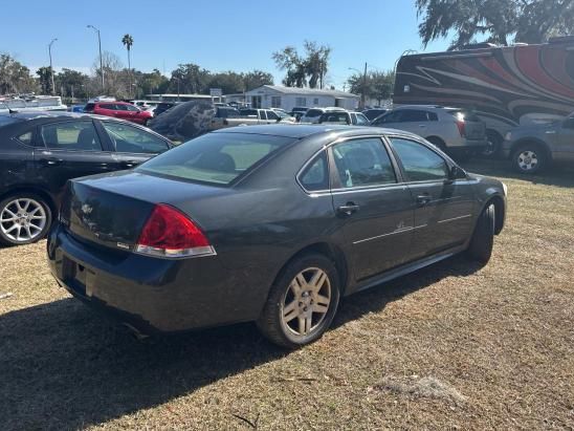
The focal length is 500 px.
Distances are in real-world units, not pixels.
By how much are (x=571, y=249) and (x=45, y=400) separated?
5812 mm

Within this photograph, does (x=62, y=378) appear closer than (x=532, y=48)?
Yes

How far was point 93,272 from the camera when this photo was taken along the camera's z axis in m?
3.03

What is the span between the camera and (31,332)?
3.66 metres

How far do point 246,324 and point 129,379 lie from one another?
1000mm

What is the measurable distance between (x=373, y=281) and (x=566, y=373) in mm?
1468

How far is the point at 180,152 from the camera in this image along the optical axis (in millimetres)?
4058

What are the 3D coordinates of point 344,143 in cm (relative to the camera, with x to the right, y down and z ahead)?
(44, -56, 388)

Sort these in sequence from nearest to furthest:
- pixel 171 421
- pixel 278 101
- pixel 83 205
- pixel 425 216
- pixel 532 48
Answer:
1. pixel 171 421
2. pixel 83 205
3. pixel 425 216
4. pixel 532 48
5. pixel 278 101

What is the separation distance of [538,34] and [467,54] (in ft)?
69.4

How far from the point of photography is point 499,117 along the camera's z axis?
15397 millimetres

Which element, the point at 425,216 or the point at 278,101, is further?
the point at 278,101

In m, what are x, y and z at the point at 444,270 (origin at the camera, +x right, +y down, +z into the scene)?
(1.66, 0.57, 5.21)

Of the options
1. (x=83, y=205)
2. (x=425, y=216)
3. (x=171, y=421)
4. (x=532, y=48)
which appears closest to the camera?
(x=171, y=421)

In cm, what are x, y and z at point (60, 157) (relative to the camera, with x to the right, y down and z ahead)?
(-259, -66, 579)

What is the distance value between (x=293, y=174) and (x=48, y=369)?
1996mm

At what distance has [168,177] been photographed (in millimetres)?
3503

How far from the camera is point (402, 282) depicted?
4.82 meters

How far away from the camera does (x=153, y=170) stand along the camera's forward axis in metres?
3.75

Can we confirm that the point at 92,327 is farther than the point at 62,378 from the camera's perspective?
Yes

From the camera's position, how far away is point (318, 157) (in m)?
3.62

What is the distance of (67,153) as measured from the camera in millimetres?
5867

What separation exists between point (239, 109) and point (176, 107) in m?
4.72
